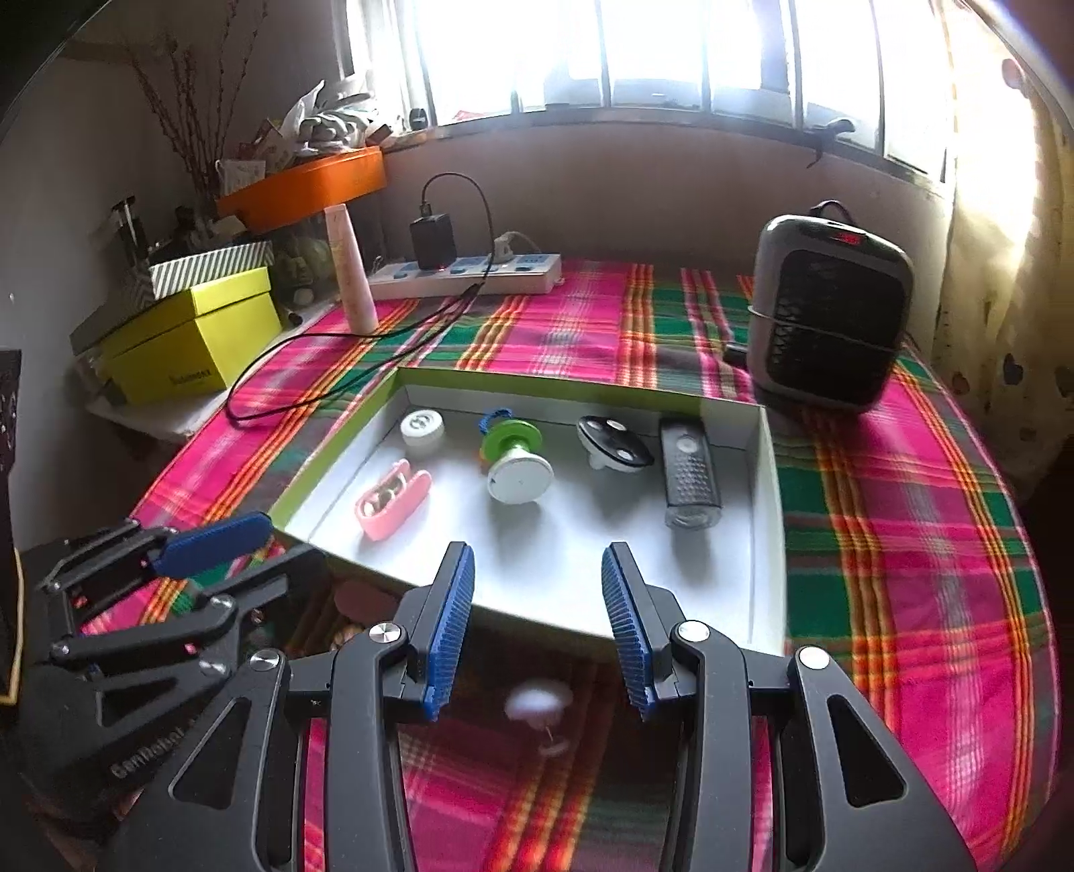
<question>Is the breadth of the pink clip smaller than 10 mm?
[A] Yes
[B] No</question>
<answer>B</answer>
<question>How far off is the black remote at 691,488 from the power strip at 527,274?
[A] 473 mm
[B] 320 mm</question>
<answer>B</answer>
